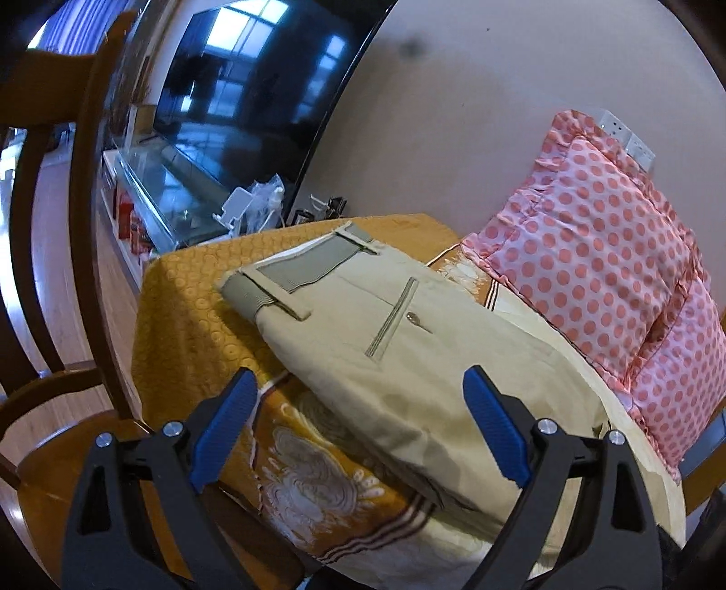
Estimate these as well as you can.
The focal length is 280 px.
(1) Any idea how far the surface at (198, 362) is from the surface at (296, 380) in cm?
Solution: 7.3 centimetres
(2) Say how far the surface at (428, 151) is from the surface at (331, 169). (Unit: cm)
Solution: 30.2 centimetres
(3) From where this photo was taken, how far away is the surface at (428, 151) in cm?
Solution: 62.7 centimetres
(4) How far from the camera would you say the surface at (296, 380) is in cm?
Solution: 14.6 centimetres
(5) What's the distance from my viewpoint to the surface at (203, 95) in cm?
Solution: 77.8 centimetres
